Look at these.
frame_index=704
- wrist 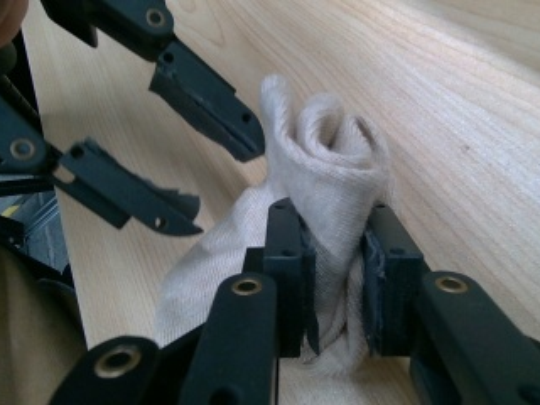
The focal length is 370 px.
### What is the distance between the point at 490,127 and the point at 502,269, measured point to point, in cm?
4.7 centimeters

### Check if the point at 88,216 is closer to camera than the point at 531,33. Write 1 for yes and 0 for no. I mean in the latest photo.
0

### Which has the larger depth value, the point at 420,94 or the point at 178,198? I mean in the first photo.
the point at 420,94

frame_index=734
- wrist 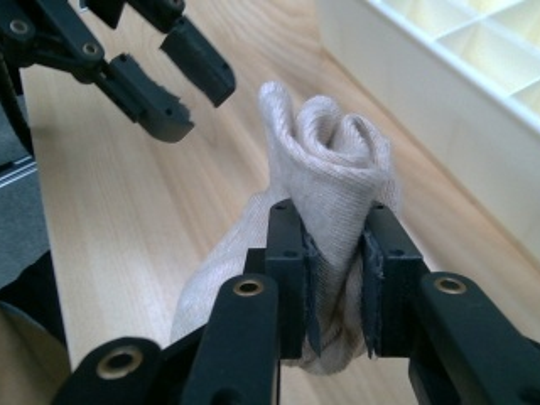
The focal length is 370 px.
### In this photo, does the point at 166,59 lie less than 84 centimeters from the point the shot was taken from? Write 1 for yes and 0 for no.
1

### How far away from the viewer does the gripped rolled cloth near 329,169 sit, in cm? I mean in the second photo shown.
8.4 centimeters

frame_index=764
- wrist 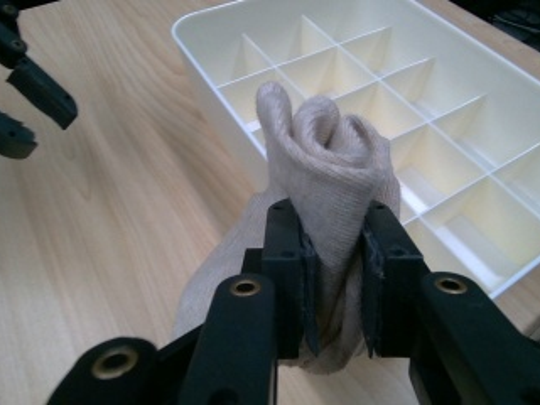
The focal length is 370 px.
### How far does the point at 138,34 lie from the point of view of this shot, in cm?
42.5 centimeters

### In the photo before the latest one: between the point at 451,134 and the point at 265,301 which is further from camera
the point at 451,134

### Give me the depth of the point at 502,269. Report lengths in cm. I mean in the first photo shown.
9.6 centimeters

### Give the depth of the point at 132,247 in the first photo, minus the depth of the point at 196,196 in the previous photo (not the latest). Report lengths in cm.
-7.7 centimeters

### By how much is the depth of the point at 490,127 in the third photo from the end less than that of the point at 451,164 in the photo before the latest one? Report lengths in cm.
8.7 centimeters

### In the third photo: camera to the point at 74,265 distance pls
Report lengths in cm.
26.1 centimeters

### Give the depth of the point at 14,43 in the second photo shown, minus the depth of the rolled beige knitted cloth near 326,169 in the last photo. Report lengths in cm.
4.8 centimeters

